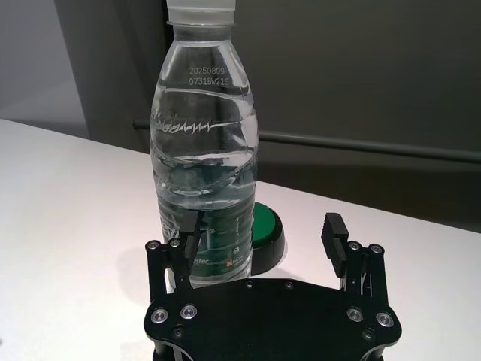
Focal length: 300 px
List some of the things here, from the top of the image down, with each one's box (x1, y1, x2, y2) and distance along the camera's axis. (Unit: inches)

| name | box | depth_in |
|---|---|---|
| clear plastic water bottle | [150, 0, 258, 287] | 5.3 |
| green push button | [251, 202, 285, 275] | 10.7 |

